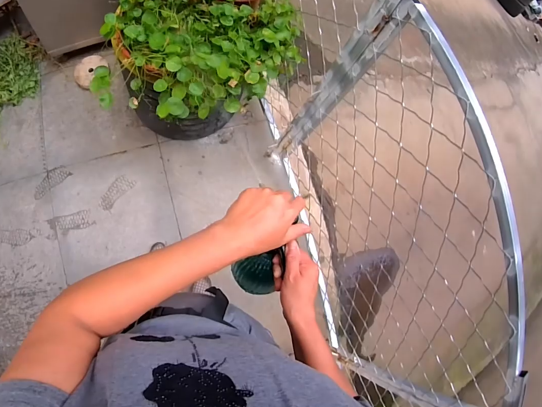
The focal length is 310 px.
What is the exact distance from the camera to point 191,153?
1.492m

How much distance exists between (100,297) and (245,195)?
221 mm

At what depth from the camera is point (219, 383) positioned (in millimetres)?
256

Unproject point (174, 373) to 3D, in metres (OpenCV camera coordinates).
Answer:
(-0.079, 0.162, 0.252)

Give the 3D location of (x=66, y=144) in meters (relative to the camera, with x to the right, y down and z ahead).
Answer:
(-1.006, -0.283, 1.291)

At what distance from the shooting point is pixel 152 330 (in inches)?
14.45

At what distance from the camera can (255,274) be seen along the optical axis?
0.565 m

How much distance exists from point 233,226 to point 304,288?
0.518ft

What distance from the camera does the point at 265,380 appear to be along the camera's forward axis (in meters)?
0.270

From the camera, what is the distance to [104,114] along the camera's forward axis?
138.3 centimetres

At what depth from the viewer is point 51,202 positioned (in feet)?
4.136

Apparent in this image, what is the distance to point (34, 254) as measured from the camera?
1.191 metres

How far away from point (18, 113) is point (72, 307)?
63.56 inches

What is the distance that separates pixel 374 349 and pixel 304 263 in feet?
2.559

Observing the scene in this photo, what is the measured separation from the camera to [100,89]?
0.765 m

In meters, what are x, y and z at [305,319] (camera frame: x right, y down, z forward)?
(0.057, 0.171, 0.445)
